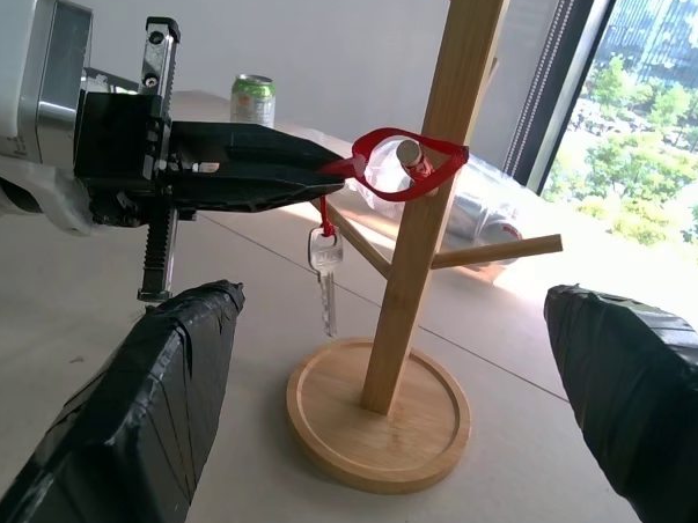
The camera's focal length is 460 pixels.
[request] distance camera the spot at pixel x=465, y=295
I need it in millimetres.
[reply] 425 millimetres
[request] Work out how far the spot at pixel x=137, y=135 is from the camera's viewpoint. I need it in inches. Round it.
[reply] 6 inches
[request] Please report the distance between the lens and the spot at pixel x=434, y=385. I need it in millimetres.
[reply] 300 millimetres
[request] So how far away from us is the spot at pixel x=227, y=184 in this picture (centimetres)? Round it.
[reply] 18 centimetres
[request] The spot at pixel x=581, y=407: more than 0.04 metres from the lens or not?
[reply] Yes
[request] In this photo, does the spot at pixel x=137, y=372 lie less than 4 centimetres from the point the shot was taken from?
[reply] No
